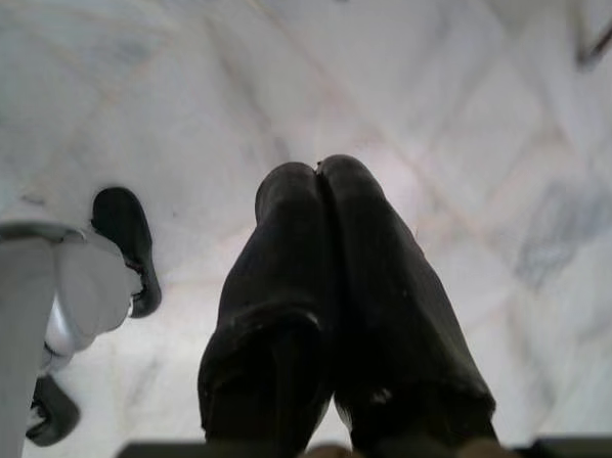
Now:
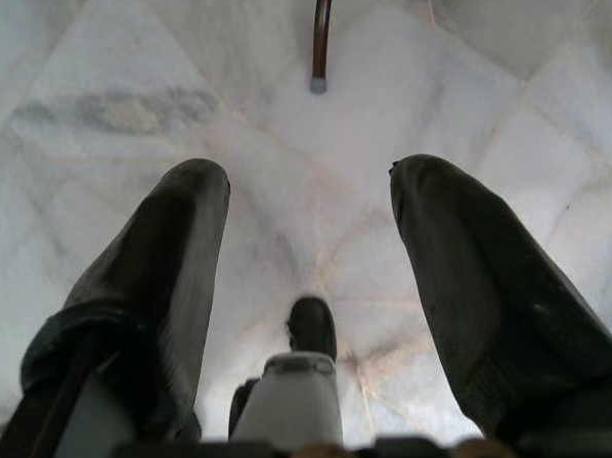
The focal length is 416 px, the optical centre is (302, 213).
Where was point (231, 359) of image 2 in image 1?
[208, 261]
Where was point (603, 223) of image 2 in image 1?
[529, 167]
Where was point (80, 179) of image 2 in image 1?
[21, 28]
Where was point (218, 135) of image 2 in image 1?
[217, 16]
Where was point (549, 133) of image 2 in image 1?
[508, 86]
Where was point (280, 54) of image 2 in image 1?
out of view
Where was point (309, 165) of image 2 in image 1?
[312, 70]
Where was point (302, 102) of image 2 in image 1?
[313, 3]
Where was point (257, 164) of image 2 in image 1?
[258, 58]
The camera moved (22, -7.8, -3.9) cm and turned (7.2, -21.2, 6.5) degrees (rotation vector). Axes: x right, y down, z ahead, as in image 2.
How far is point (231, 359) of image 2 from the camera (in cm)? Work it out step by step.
In image 1: (208, 261)
Lens distortion: small
With the camera's turn undone = (208, 261) rotated by (-7.2, 21.2, -6.5) degrees = (373, 316)
Disparity in x = 373 - 231 = 142 px
Pixels from centre = 373 - 302 = 71 px
Depth = (focal length × move right - pixels from centre × move ahead) / disparity = (416 × 22 - 71 × (-3.9)) / 142 = (9152 - (-276.9)) / 142 = 9428.9 / 142 = 66.4 cm
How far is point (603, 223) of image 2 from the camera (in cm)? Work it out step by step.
In image 1: (529, 167)
Lens distortion: small
With the camera's turn undone = (529, 167) rotated by (-7.2, 21.2, -6.5) degrees = (782, 168)
Disparity in x = 782 - 603 = 179 px
Pixels from centre = 782 - 302 = 480 px
Depth = (focal length × move right - pixels from centre × move ahead) / disparity = (416 × 22 - 480 × (-3.9)) / 179 = (9152 - (-1872)) / 179 = 11024 / 179 = 61.6 cm
